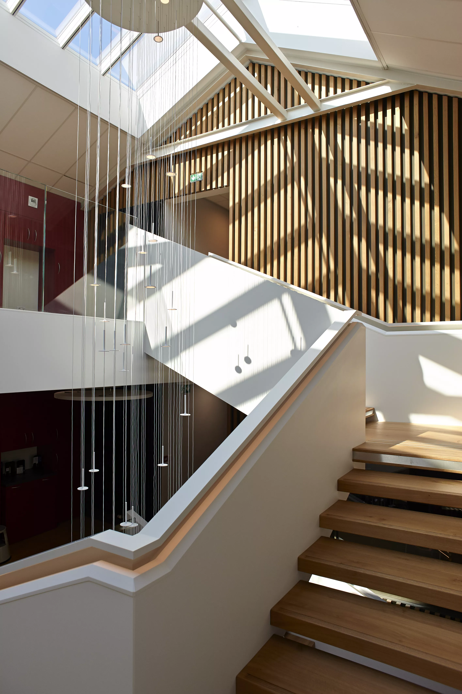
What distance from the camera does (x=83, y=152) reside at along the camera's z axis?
7.86 metres

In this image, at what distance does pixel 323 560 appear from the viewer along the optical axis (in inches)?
94.9

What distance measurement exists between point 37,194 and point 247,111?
3526mm

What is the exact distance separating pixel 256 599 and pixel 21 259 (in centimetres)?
454

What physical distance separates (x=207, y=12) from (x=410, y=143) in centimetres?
347

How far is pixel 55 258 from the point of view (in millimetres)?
5551

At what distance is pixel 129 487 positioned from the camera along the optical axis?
6633mm

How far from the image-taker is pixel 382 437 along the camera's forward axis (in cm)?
379

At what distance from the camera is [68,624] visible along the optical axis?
62.9 inches

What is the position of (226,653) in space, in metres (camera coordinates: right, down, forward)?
(-0.02, 1.26, 1.86)

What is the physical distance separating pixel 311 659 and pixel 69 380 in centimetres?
421

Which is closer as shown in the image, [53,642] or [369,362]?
[53,642]

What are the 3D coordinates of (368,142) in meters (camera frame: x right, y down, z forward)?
(1.77, -2.62, 5.80)

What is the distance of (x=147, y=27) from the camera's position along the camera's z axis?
11.8 feet

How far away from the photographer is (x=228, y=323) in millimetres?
5195

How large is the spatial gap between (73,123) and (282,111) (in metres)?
3.47

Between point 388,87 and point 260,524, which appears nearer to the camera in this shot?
point 260,524

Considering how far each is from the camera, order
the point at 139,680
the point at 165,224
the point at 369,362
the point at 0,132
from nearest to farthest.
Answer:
the point at 139,680 < the point at 369,362 < the point at 0,132 < the point at 165,224

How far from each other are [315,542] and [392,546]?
161cm

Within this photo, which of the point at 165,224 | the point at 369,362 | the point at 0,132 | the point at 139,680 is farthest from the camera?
the point at 165,224

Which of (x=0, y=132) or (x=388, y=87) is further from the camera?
(x=0, y=132)

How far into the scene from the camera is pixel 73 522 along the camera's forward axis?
829 cm

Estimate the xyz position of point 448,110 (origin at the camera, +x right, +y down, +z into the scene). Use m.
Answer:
(2.49, -2.70, 5.16)
